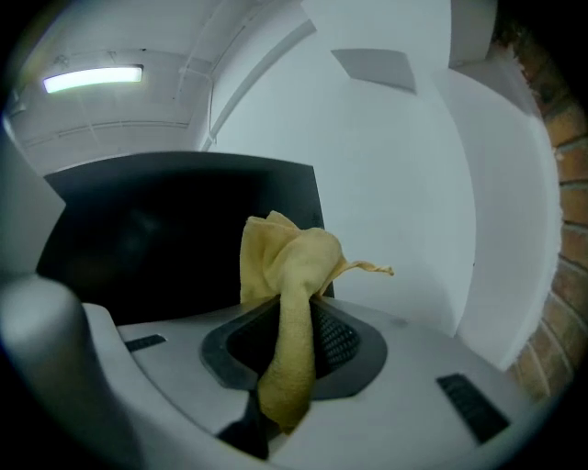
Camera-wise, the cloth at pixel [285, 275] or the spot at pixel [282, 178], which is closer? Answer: the cloth at pixel [285, 275]
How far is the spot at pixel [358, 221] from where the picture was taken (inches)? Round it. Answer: 16 inches
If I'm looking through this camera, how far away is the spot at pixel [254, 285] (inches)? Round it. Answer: 5 inches
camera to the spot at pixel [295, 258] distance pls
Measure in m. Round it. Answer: 0.11 meters
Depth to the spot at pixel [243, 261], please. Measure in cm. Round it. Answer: 12 centimeters
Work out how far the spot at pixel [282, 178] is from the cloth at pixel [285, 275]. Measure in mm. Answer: 111 millimeters
